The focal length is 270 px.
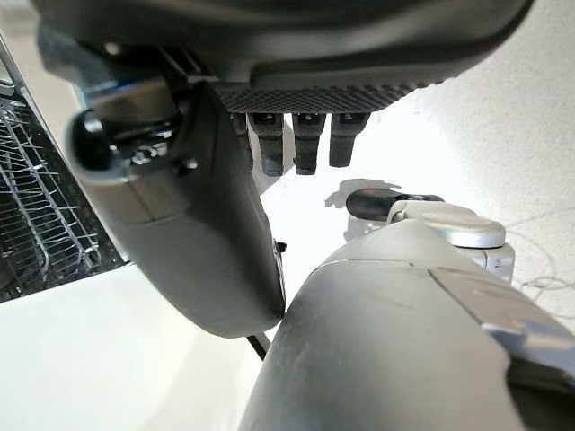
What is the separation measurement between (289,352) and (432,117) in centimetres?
71.0

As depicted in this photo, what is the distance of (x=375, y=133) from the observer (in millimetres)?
662

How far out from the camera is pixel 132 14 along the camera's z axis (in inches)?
1.68

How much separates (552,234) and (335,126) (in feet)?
2.42

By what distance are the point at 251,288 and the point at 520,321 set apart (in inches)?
2.86

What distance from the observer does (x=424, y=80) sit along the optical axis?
0.227 feet

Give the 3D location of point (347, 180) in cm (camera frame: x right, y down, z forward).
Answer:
(15.6, -11.4, 68.7)

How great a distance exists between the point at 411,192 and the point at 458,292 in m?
0.64

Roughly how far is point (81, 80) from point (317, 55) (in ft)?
0.14

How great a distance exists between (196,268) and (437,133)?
0.72 meters

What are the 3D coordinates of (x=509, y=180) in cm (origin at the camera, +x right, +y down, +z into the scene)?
(50.8, -10.2, 61.3)

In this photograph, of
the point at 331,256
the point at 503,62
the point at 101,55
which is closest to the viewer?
the point at 101,55

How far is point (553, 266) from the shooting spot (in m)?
0.62

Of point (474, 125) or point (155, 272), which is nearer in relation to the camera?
point (155, 272)

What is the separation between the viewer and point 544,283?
0.63m

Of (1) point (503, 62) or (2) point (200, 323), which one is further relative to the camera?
(1) point (503, 62)

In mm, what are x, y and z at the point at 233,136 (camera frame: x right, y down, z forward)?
(-12, -20, 60)

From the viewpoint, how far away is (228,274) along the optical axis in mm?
68

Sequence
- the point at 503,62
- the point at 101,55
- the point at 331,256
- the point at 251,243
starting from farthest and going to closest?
the point at 503,62 > the point at 331,256 > the point at 251,243 > the point at 101,55

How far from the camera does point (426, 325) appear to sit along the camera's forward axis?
0.07 meters

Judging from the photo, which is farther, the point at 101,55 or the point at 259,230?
the point at 259,230

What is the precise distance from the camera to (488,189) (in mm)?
627

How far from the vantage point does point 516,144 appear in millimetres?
600
